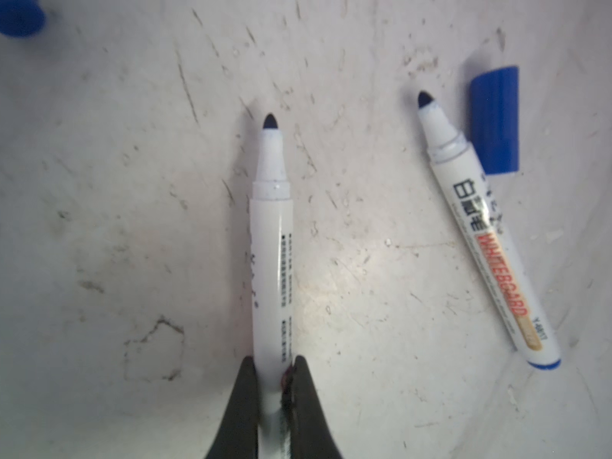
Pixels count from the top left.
From the camera, how far is the bare pen at 270,254, in centimetres? Number only. 7.6
Could you estimate how far the loose cap at 495,119 is from the camera, in centimetres? Number only. 10.0
distance camera point 21,419
Measure in centimetres. Number only. 7.7
what depth is the table at 74,199 at
Measure in centimetres. Number only. 7.2
distance from camera to point 354,363, in centimetres? Number only. 11.2
